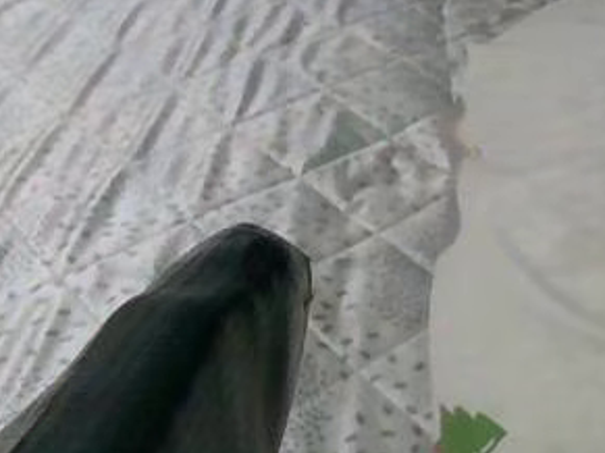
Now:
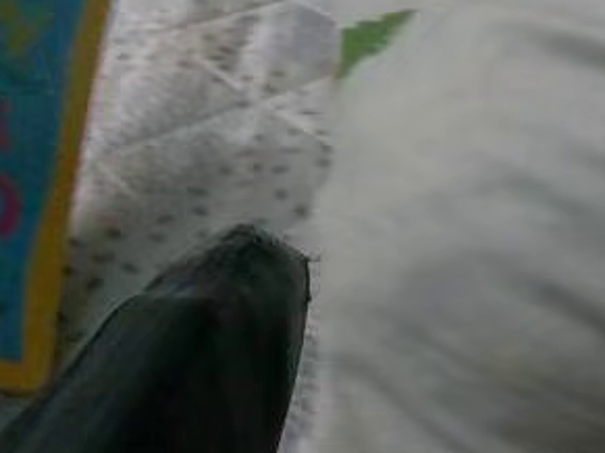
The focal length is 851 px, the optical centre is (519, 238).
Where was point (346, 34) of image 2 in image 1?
[445, 410]
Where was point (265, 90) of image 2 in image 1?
[361, 356]
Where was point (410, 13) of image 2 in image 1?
[501, 433]
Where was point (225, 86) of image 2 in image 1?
[328, 352]
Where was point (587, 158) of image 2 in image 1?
out of view
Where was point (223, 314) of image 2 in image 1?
on the gripper
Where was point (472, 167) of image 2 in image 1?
out of view
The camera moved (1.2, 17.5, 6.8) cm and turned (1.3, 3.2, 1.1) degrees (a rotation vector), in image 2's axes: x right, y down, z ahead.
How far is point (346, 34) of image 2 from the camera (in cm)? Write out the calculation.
Match in image 1: (445, 410)
Lens distortion: small
Corrected for the turn = (445, 410) rotated by (-1.3, -3.2, -1.1) degrees = (400, 433)
Parallax in y = 433 - 34 = 399 px
Pixels from centre = 433 - 238 = 195 px
Depth = (focal length * move down - pixels from centre * move ahead) / parallax = (851 * 17.5 - 195 * 6.8) / 399 = (14892.5 - 1326) / 399 = 13566.5 / 399 = 34.0 cm
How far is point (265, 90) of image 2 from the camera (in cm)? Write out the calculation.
Match in image 1: (361, 356)
Lens distortion: small
Corrected for the turn = (361, 356) rotated by (-1.3, -3.2, -1.1) degrees = (313, 381)
Parallax in y = 381 - 90 = 291 px
Pixels from centre = 381 - 238 = 143 px
Depth = (focal length * move down - pixels from centre * move ahead) / parallax = (851 * 17.5 - 143 * 6.8) / 291 = (14892.5 - 972.4) / 291 = 13920.1 / 291 = 47.8 cm
